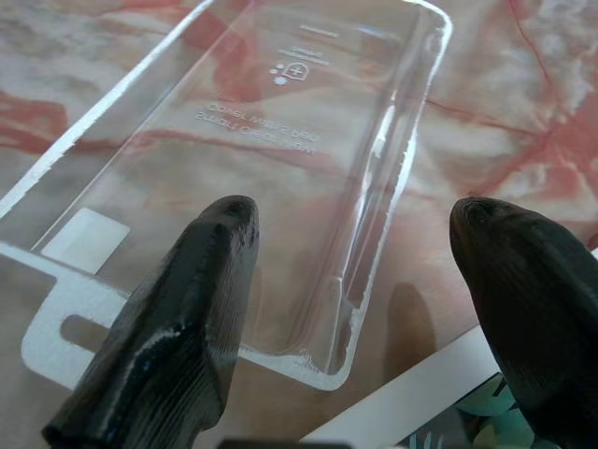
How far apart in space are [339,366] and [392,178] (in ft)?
0.246

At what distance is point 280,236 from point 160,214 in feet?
0.140

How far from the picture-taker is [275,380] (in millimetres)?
104

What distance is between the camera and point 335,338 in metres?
0.113

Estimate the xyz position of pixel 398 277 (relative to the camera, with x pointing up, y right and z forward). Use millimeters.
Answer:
(-18, 34, 125)

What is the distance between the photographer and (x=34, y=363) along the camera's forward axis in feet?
0.330

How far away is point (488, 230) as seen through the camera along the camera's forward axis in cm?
8.0

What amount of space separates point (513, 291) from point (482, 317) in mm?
17

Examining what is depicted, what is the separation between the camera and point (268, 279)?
122mm

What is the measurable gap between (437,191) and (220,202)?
0.092m

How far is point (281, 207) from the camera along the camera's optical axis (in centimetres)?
13.8

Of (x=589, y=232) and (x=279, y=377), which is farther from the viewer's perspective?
(x=589, y=232)

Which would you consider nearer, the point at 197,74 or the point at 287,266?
the point at 287,266

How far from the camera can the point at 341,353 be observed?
110mm

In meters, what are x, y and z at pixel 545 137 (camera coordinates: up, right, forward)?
(0.037, 0.112, 0.168)

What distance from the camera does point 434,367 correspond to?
4.29 inches

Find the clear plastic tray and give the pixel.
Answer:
(281, 140)

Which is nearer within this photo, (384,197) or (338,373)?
(338,373)
